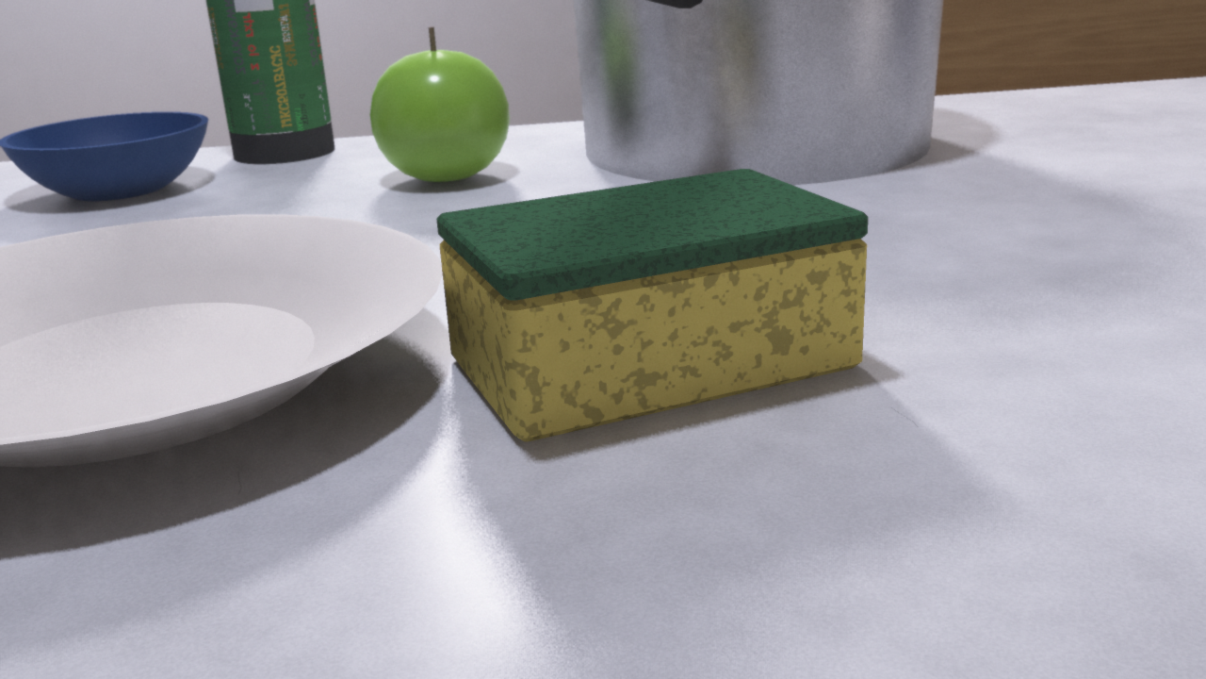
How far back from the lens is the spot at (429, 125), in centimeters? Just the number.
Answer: 46.2
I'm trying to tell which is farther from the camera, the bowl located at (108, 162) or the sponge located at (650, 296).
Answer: bowl
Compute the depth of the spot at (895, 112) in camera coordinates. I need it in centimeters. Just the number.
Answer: 46.5
